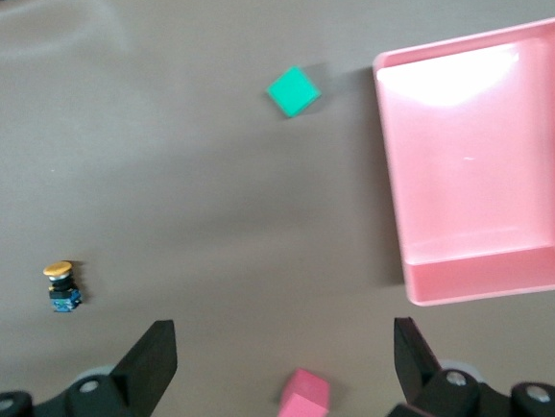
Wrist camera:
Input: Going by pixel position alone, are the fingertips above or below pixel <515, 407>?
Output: Above.
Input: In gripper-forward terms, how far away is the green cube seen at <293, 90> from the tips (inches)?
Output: 13.3 in.
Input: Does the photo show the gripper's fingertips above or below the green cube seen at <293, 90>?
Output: Below.
